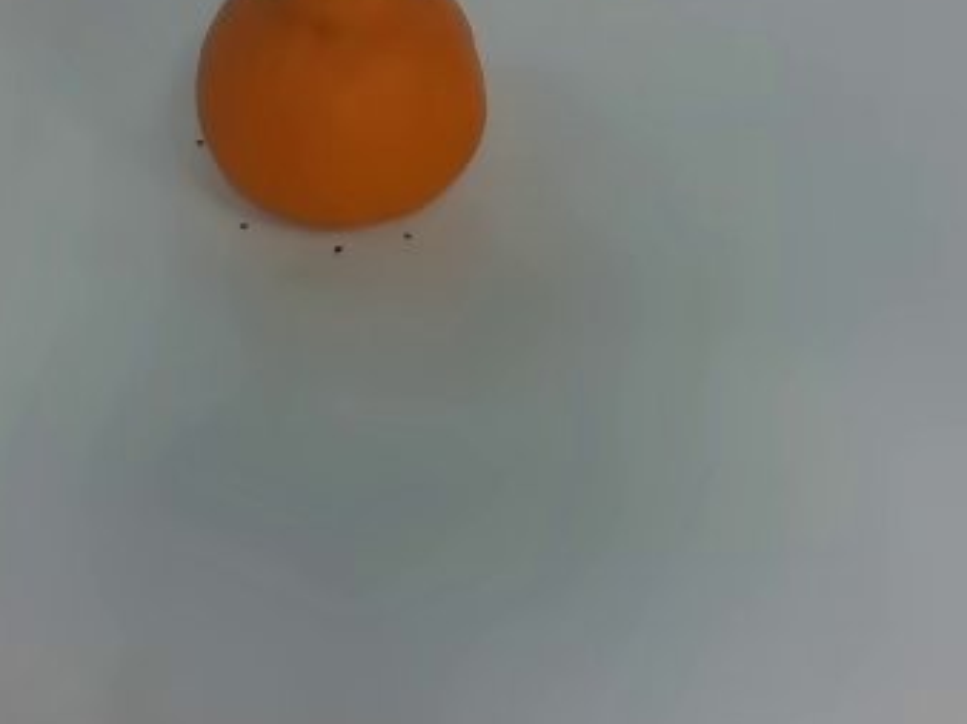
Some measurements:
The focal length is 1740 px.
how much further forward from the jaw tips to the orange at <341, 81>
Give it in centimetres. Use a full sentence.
To be level with the orange at <341, 81>, the gripper must still advance 32.3 centimetres.
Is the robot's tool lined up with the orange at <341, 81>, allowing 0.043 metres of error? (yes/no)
No.
